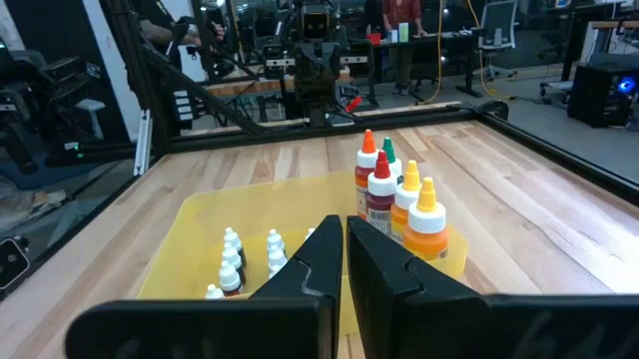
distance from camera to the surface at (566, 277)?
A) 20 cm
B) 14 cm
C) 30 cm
C
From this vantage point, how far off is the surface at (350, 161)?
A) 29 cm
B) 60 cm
B
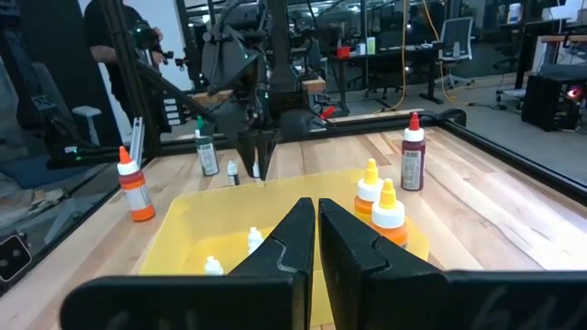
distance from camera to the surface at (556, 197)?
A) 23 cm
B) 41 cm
B
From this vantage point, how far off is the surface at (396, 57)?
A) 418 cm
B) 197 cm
A
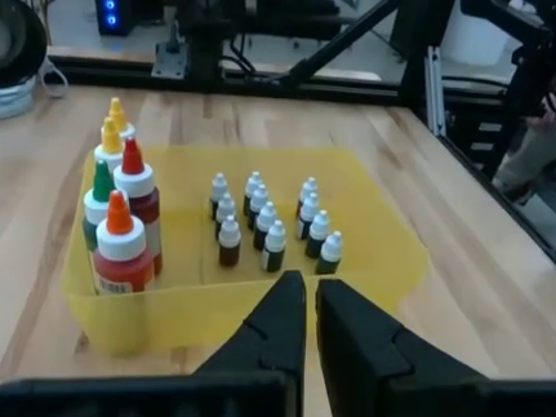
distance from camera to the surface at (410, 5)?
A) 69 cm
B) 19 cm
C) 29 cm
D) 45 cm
A
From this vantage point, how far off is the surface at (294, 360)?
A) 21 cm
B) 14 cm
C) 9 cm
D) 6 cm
D
